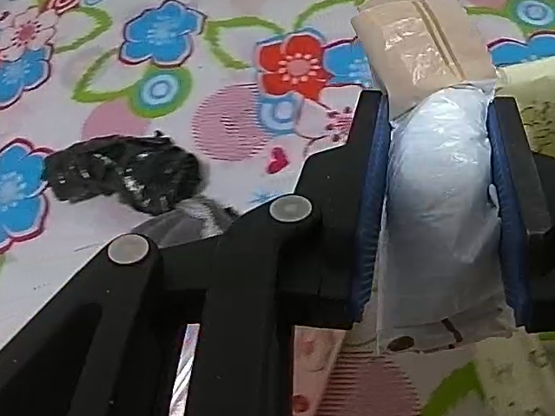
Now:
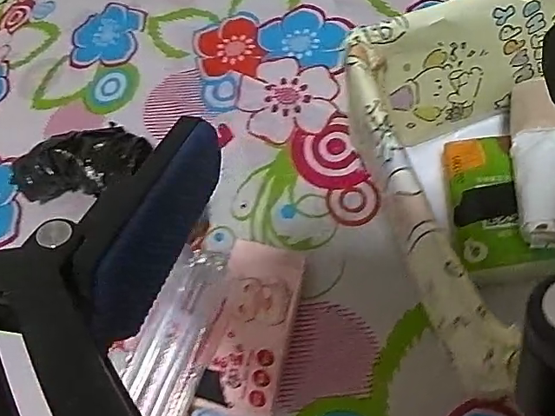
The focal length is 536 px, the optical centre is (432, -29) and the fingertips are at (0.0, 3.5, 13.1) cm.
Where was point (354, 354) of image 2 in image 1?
[393, 409]
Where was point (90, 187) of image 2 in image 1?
[126, 197]
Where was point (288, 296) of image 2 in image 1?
[332, 343]
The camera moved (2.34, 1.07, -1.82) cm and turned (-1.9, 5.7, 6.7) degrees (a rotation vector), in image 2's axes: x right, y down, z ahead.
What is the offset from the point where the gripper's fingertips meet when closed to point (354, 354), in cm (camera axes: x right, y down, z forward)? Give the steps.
In image 1: (393, 409)
Lens distortion: too large to triangulate
Estimated depth ≈ 19.8 cm
Right of the camera ≈ -3.5 cm
Down from the camera ≈ 17.6 cm
From the fingertips = (right, down, depth) − fingertips = (-3.5, 17.6, 19.8) − (0.0, 3.5, 13.1) = (-3.5, 14.1, 6.7) cm
Between the fingers? no
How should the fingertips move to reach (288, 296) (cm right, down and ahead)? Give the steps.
In image 1: (332, 343)
Lens distortion: too large to triangulate
Estimated depth ≈ 21.2 cm
Right of the camera ≈ -6.7 cm
Down from the camera ≈ 15.3 cm
From the fingertips = (right, down, depth) − fingertips = (-6.7, 15.3, 21.2) − (0.0, 3.5, 13.1) = (-6.7, 11.8, 8.1) cm
Between the fingers? no
